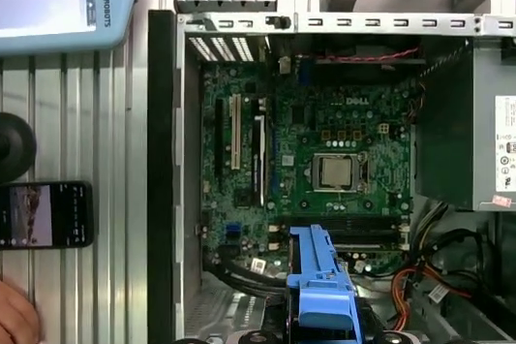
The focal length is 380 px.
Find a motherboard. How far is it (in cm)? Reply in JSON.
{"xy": [298, 153], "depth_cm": 44.6}
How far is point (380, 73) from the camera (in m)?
0.337
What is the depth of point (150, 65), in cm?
29.0
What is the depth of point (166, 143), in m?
0.291
